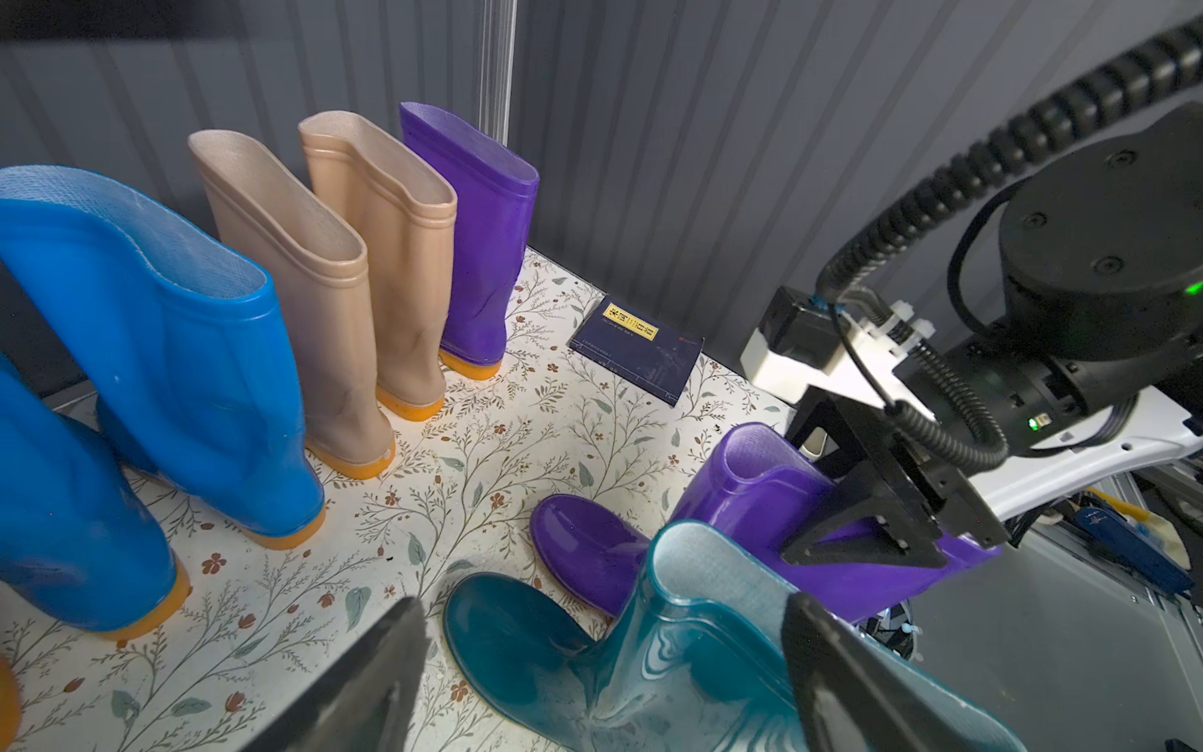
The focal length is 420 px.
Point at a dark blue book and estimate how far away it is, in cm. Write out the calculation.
Pixel: (628, 343)
Opposite edges: (584, 320), (690, 373)
Apparent size = sqrt((690 - 584)^2 + (373 - 320)^2) = 119 px
Physical size: about 18.4 cm
Distance = focal length * physical size / apparent size = 420 * 18.4 / 119 = 64.9 cm
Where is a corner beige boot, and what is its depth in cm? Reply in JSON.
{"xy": [277, 225], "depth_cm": 25.4}
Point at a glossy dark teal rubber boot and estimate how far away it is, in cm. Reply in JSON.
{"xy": [683, 682], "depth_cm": 19.9}
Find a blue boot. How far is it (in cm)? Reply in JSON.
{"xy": [160, 309], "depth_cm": 22.9}
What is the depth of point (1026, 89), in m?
0.435
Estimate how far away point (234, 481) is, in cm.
31.8
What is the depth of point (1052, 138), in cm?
9.2
